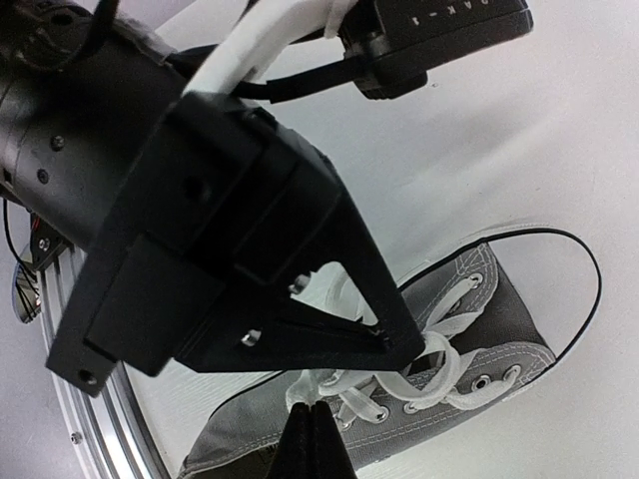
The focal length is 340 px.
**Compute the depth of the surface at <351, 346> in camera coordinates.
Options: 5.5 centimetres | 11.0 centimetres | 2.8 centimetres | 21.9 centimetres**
11.0 centimetres

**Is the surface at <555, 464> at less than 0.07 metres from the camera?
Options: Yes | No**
No

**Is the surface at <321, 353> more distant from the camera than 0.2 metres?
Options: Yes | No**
No

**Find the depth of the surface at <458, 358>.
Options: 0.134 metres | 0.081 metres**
0.134 metres

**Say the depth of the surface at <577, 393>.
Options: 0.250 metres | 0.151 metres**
0.151 metres

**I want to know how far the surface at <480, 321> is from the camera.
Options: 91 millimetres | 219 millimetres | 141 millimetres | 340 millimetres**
141 millimetres

